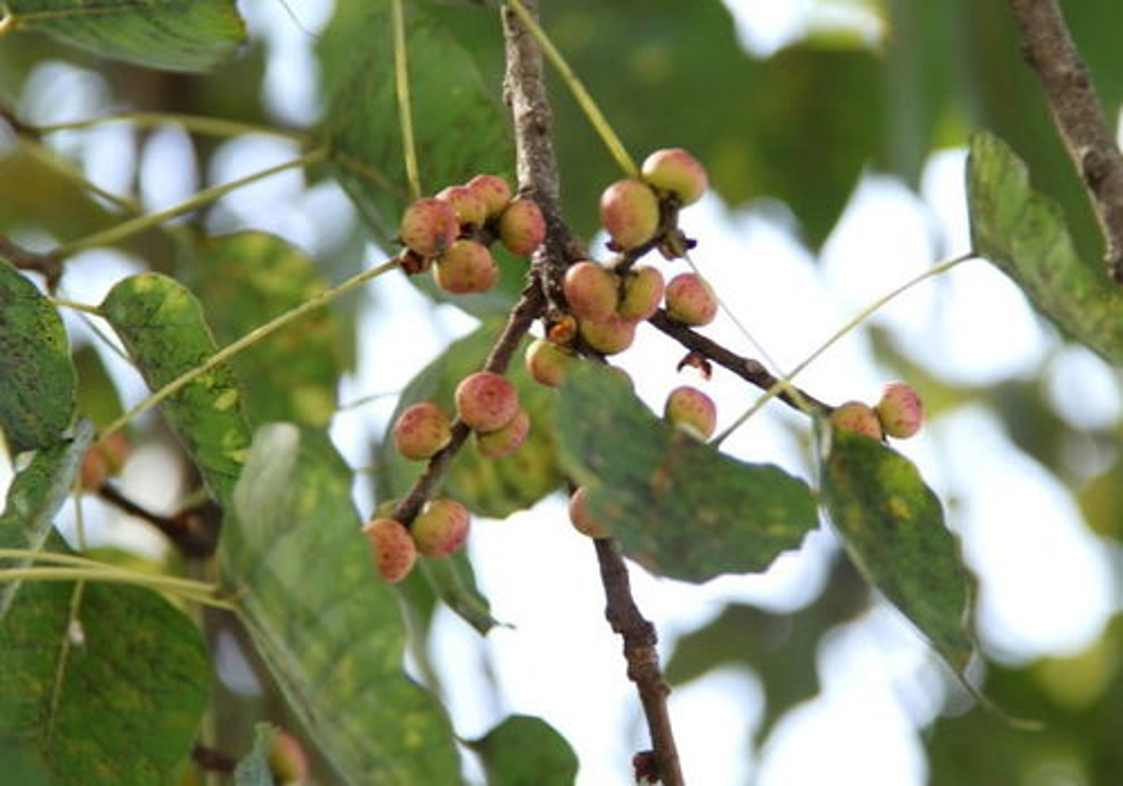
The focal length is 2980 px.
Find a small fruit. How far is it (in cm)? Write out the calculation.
Location: (630, 214)
Opposite edges: (627, 180), (632, 248)
Apparent size = √((632 - 627)² + (248 - 180)²) = 68 px
Physical size ≈ 1.1 cm
Depth = focal length × physical size / apparent size = 2980 × 1.1 / 68 = 48.2 cm
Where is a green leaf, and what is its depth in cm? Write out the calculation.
Location: (674, 486)
Opposite edges: (558, 412), (782, 551)
Apparent size = √((782 - 558)² + (551 - 412)²) = 264 px
Physical size ≈ 4.1 cm
Depth = focal length × physical size / apparent size = 2980 × 4.1 / 264 = 46.3 cm
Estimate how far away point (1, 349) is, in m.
0.515
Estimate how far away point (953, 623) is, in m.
0.468
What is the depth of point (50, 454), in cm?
51.2
